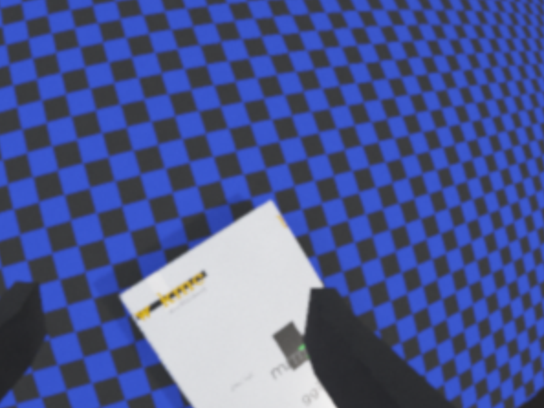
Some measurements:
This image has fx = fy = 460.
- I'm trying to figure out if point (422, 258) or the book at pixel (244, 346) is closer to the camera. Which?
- the book at pixel (244, 346)
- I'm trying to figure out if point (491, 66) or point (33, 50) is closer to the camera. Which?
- point (33, 50)
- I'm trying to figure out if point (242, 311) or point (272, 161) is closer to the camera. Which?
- point (242, 311)
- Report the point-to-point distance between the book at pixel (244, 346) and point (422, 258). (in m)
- 0.227 meters
